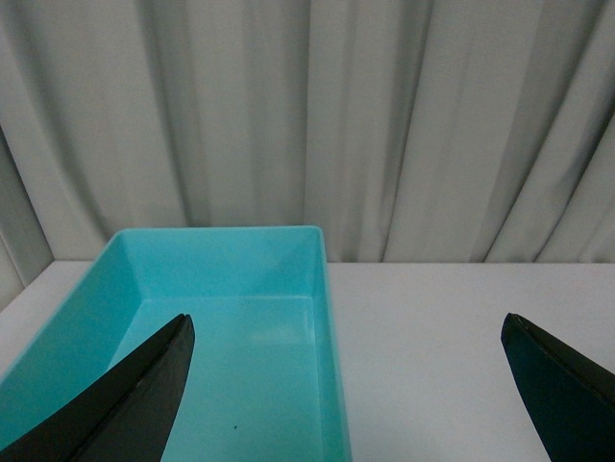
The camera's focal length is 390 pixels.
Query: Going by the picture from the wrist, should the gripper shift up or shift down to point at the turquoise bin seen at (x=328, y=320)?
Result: Down.
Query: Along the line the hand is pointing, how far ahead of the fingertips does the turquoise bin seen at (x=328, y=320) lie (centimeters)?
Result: 16.5 cm.
